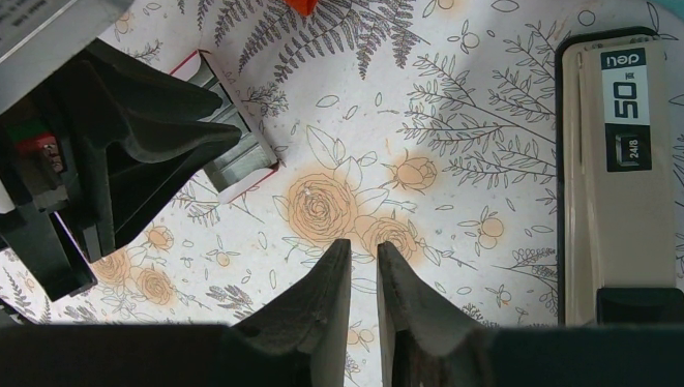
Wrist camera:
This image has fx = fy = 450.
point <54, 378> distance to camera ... 3 cm
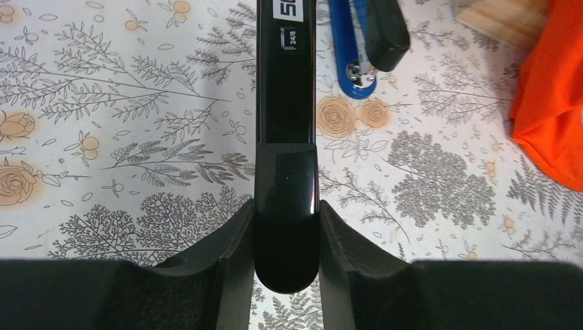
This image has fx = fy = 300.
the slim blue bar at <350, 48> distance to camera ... 27 cm
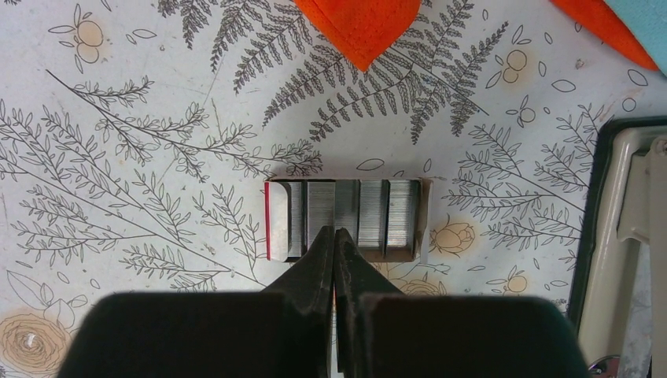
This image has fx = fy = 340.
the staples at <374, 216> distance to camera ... 15 cm
